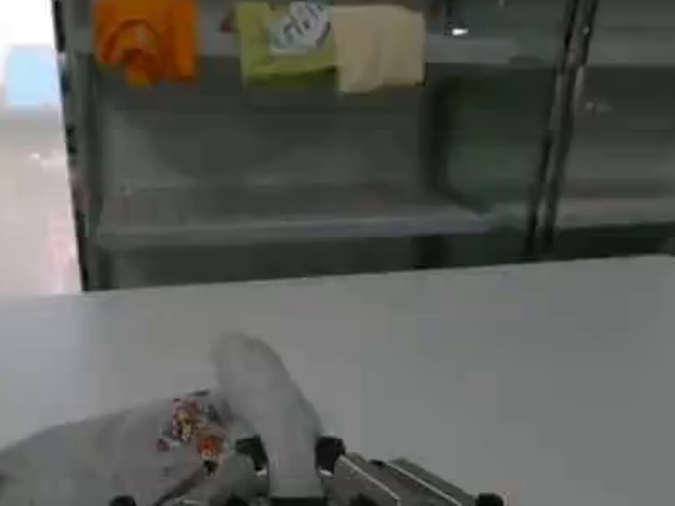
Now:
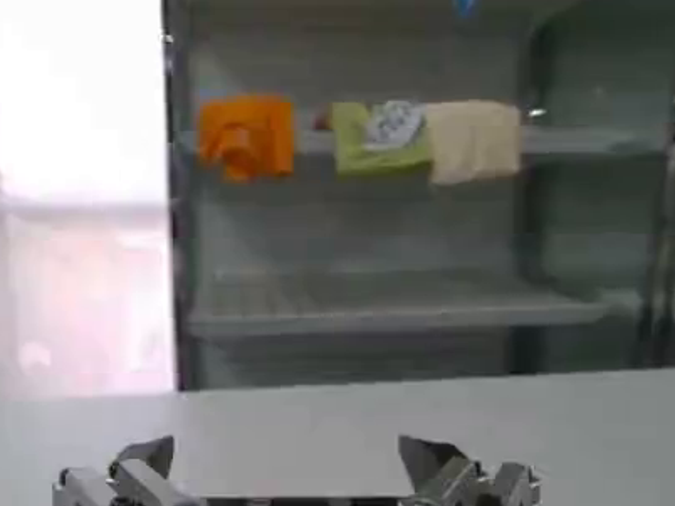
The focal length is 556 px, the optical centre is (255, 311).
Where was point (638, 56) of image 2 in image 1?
out of view
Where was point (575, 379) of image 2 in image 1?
[452, 273]
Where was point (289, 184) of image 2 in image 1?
[198, 92]
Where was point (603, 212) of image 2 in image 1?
[502, 127]
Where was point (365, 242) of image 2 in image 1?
[276, 155]
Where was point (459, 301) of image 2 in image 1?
[364, 212]
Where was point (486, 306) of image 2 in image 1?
[389, 217]
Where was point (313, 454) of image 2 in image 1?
[199, 342]
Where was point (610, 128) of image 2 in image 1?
[509, 40]
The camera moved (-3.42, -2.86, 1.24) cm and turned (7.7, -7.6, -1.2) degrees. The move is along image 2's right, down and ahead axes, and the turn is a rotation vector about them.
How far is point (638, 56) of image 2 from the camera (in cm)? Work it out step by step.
In image 1: out of view, so can't triangulate
Depth by eye ~ 112.3 cm
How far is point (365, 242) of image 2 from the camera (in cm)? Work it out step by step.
In image 1: (276, 155)
Lens distortion: small
Corrected for the turn = (276, 155) rotated by (-7.7, 7.6, 1.2) degrees = (352, 233)
Disparity in x = 352 - 365 = -13 px
Pixels from centre = 352 - 255 = 97 px
Depth = (focal length * move right - pixels from centre * move ahead) / disparity = (556 * (-3.42) - 97 * 1.24) / (-13) = (-1901.52 - 120.28) / (-13) = -2021.8 / (-13) = 155.5 cm
